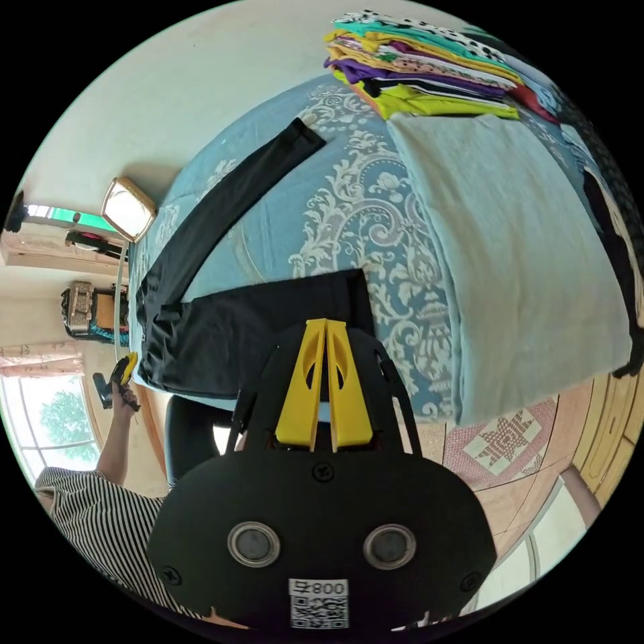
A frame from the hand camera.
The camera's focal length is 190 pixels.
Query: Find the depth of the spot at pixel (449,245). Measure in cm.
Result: 15
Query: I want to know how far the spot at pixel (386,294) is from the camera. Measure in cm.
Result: 22
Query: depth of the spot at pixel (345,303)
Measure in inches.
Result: 9
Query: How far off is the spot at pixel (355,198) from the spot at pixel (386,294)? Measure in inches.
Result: 6
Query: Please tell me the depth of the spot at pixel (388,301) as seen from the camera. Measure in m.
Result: 0.22
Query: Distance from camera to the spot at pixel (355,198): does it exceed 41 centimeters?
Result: No.
